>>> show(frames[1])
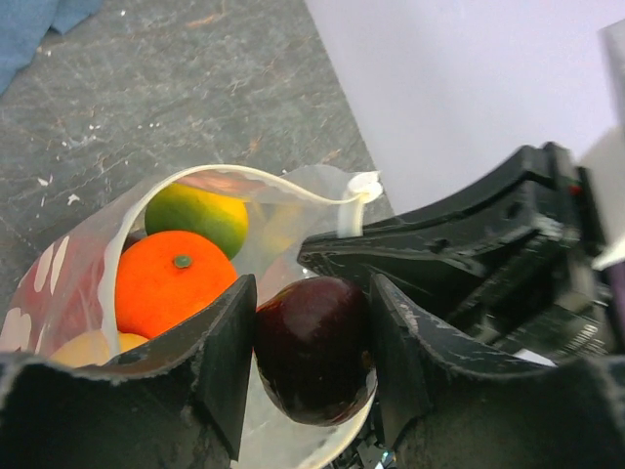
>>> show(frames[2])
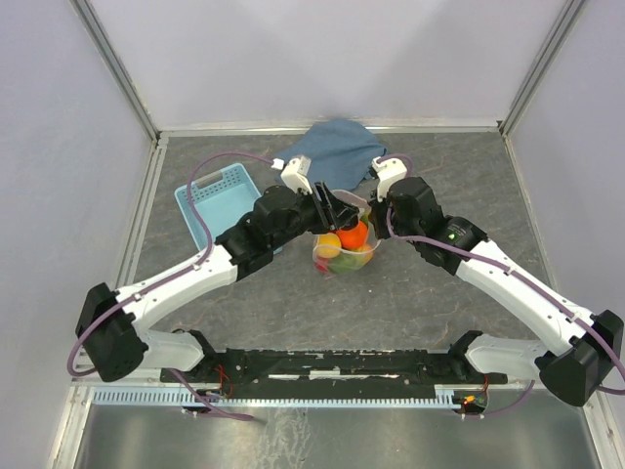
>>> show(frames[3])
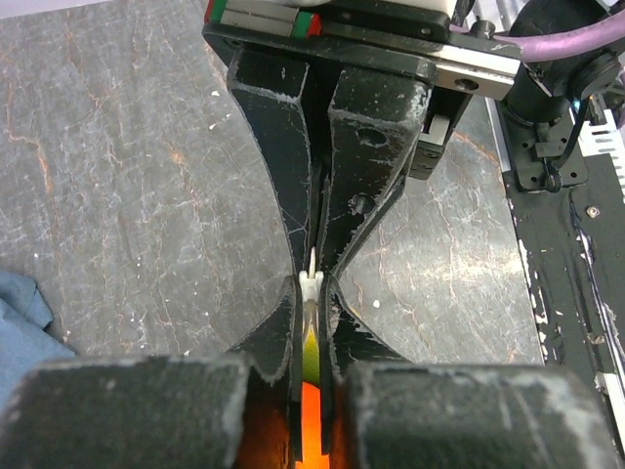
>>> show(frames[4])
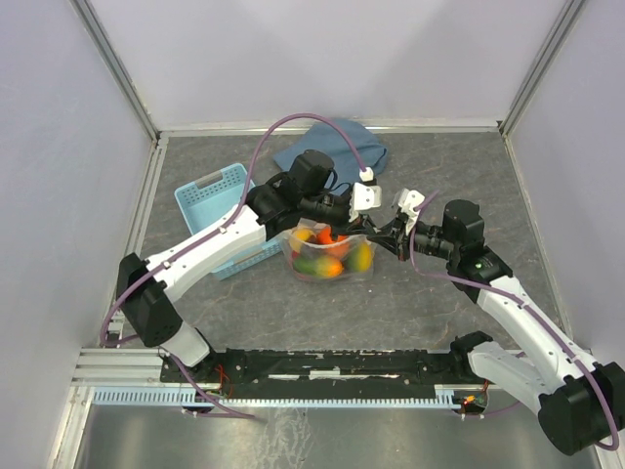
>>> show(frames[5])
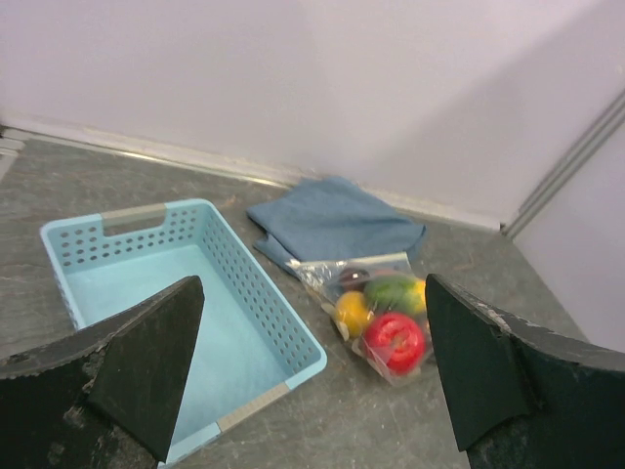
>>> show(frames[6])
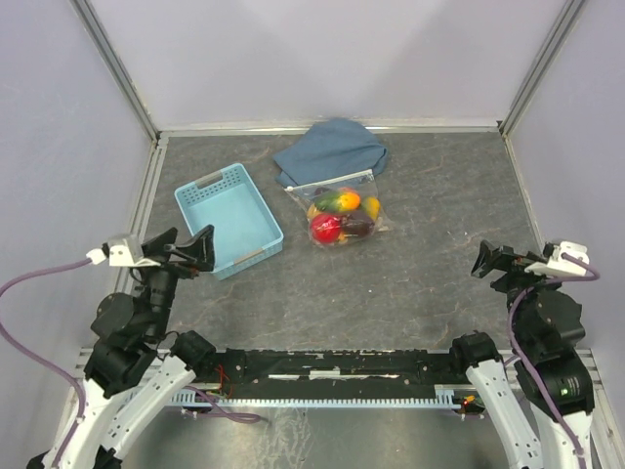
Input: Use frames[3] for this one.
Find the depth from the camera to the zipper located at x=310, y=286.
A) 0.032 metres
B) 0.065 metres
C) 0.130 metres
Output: C
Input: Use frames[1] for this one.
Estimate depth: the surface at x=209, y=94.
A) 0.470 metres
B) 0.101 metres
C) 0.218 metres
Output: A
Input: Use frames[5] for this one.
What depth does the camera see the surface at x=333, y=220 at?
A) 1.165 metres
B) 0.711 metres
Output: B
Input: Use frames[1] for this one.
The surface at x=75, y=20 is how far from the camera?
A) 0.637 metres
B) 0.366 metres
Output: B
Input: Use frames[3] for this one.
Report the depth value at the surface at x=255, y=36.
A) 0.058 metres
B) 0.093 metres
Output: B
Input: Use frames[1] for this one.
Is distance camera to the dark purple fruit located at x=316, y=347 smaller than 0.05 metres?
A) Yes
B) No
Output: B
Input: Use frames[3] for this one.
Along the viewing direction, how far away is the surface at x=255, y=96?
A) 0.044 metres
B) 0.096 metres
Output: B
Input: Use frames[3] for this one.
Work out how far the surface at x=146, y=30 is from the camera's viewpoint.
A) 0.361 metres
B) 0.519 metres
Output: B
